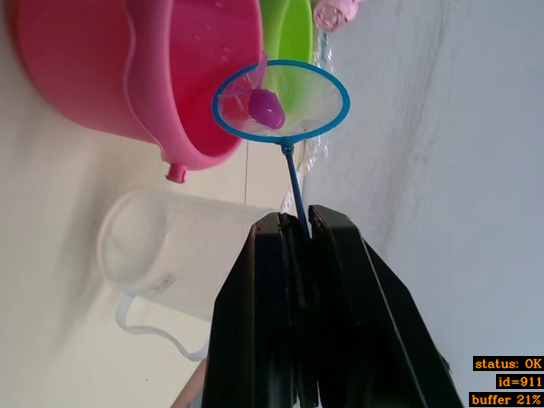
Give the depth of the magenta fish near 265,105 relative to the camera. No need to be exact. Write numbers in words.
seven inches

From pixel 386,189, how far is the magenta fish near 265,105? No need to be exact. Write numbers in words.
twenty-eight inches

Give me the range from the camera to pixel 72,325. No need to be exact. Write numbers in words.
ten inches

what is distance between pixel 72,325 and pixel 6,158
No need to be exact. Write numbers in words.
five inches

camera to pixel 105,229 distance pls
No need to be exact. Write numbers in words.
ten inches

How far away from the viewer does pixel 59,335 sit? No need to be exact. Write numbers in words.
nine inches

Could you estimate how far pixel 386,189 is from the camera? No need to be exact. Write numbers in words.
thirty-two inches

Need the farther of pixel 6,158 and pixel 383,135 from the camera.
pixel 383,135

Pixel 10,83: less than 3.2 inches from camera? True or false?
false

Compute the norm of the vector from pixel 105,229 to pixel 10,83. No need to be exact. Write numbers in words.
five inches

